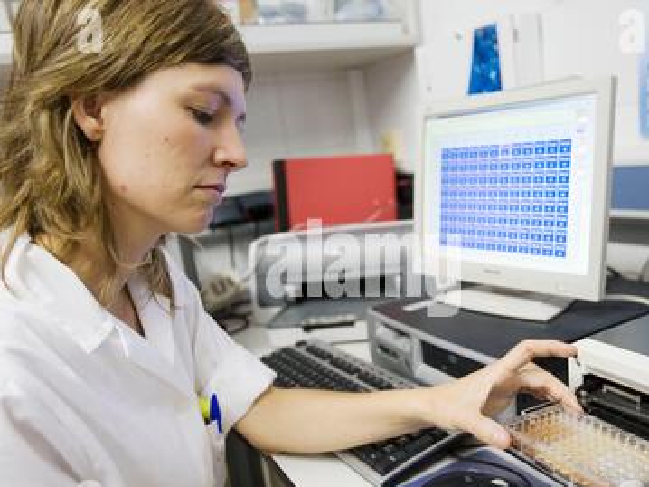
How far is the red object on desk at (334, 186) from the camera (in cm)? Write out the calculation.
Endpoints: (273, 194), (396, 188)
Actual size ≈ 33.8 cm
Size in pixels = sqrt((396 - 273)^2 + (194 - 188)^2) = 123 px
Focal length ≈ 560 px
Depth = focal length * actual size / size in pixels = 560 * 33.8 / 123 = 153.9 cm
